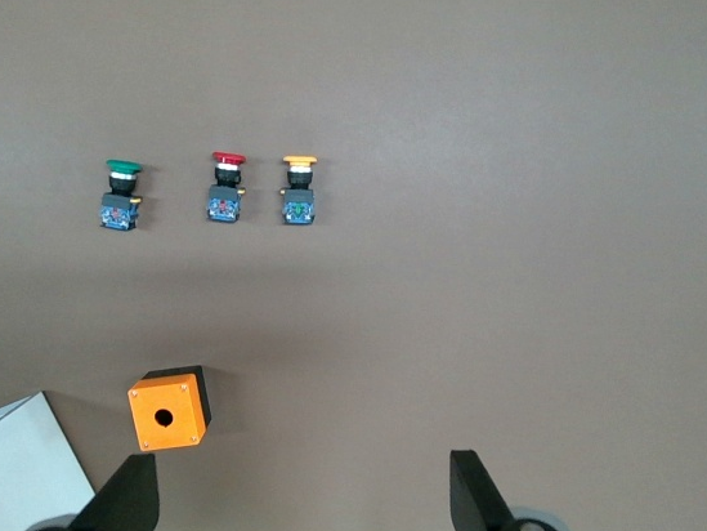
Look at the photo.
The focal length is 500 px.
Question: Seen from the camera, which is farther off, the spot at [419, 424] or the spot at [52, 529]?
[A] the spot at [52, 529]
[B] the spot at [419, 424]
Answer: [B] the spot at [419, 424]

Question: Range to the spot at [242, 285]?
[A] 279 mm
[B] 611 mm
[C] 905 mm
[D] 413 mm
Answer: [B] 611 mm

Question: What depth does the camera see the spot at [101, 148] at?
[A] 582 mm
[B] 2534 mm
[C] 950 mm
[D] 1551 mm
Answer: [A] 582 mm

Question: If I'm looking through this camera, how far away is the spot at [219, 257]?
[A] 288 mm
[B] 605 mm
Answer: [B] 605 mm

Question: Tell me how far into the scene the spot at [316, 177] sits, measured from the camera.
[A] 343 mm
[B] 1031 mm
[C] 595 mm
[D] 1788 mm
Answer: [C] 595 mm

